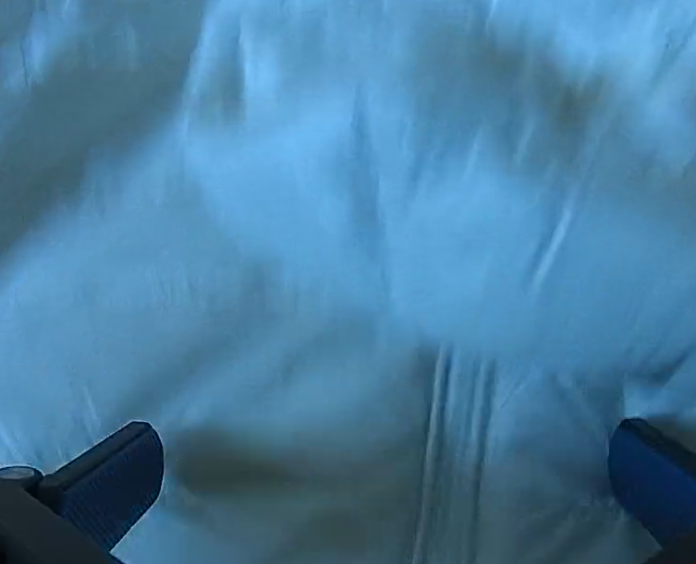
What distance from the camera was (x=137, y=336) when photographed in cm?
19.2

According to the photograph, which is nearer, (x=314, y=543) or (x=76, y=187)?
(x=314, y=543)

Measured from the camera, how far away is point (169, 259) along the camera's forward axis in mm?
206

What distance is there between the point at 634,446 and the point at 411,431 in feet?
0.17

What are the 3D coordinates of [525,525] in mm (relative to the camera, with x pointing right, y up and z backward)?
(37, -52, -139)

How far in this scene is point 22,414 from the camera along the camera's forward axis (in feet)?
0.60

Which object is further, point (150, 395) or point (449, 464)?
point (150, 395)

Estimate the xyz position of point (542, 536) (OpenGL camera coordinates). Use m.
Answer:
(0.041, -0.055, -0.137)

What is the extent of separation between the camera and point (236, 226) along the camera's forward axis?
0.665ft

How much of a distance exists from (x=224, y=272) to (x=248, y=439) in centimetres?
5.5

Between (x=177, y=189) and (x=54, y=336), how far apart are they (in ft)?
0.20

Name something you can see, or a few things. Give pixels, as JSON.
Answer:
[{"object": "white garment", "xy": [397, 130]}]

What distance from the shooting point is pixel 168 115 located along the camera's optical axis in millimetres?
237

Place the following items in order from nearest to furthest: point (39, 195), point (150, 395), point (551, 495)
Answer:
point (551, 495), point (150, 395), point (39, 195)

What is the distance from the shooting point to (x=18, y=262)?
0.22m

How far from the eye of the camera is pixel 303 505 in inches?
5.89

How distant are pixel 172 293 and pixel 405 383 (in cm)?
7.6

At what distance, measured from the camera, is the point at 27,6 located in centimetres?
24.7
